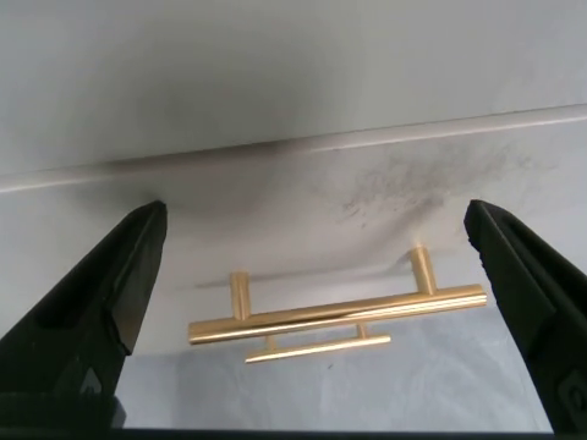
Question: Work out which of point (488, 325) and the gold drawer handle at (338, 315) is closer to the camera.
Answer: The gold drawer handle at (338, 315).

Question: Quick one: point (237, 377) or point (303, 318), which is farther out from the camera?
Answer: Point (237, 377).

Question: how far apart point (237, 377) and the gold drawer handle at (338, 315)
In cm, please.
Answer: About 49.3 cm.

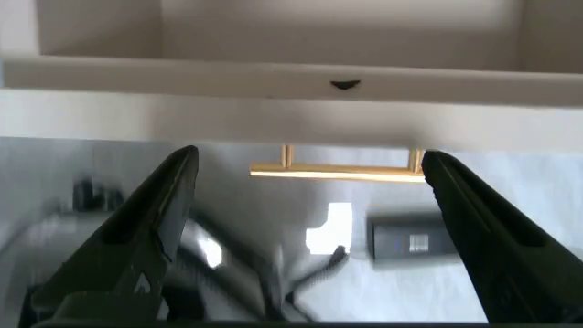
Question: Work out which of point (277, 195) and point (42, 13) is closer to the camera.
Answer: Point (42, 13).

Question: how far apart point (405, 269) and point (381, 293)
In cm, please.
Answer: About 9.0 cm.

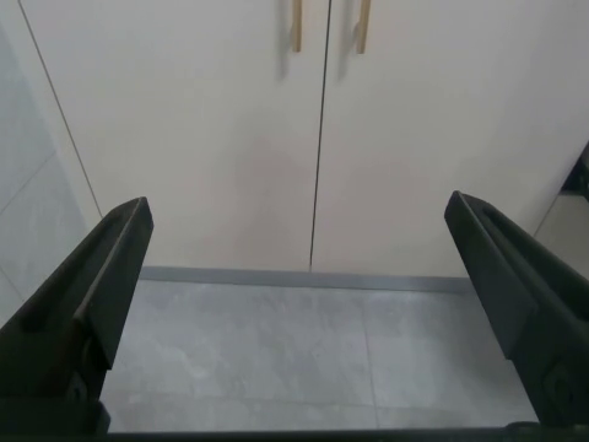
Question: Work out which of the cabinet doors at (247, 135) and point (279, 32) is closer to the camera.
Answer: Point (279, 32).

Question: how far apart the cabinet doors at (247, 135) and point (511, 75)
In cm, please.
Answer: About 39.7 cm.

